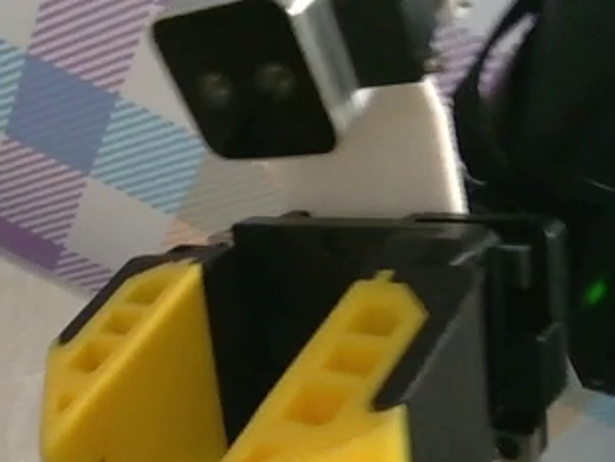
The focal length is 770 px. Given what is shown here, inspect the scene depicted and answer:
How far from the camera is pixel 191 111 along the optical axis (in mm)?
191

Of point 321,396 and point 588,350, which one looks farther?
point 588,350

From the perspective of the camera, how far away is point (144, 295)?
191mm

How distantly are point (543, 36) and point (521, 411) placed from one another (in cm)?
11.0

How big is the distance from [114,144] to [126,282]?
518mm

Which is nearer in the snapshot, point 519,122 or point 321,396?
point 321,396

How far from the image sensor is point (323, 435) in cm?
12.9

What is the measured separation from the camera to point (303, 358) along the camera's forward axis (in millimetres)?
147

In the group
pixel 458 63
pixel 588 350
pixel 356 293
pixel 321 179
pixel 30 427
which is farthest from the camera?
pixel 458 63

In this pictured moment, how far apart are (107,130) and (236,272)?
0.514 meters

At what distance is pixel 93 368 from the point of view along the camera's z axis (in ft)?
0.575

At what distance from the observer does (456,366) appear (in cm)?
14.5

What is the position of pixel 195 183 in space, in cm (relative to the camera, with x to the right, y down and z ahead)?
(-10.2, -4.3, 69.9)

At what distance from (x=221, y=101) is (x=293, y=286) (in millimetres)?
50

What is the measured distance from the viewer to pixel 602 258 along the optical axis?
257 mm

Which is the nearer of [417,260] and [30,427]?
[417,260]

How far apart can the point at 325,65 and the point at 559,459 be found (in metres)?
0.733

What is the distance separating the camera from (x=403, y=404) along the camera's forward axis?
0.427 feet

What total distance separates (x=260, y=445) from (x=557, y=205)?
143 millimetres

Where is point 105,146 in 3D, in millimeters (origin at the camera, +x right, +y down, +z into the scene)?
(-184, -77, 689)

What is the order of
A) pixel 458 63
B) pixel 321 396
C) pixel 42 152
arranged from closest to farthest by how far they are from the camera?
pixel 321 396 → pixel 458 63 → pixel 42 152

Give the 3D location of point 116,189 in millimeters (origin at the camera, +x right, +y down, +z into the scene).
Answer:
(-178, -39, 710)

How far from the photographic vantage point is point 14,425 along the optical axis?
1.784 feet
